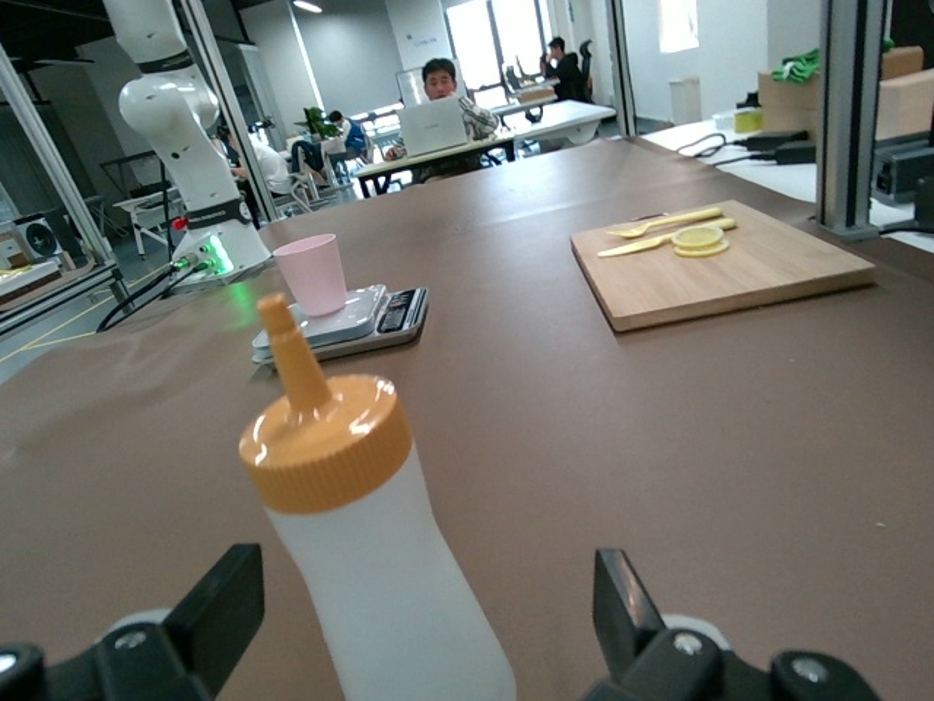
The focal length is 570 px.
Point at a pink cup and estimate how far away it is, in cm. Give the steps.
Pixel: (310, 262)
Edges: (288, 285), (342, 267)
Apparent size = sqrt((342 - 288)**2 + (285 - 267)**2) = 57 px
Physical size ~ 6.6 cm
Distance = focal length * physical size / apparent size = 570 * 6.6 / 57 = 66.0 cm
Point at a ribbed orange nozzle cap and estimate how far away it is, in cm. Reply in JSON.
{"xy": [329, 441], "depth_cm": 15.1}
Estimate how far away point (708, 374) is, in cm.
44.0
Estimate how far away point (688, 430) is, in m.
0.38
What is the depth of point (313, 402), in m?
0.16
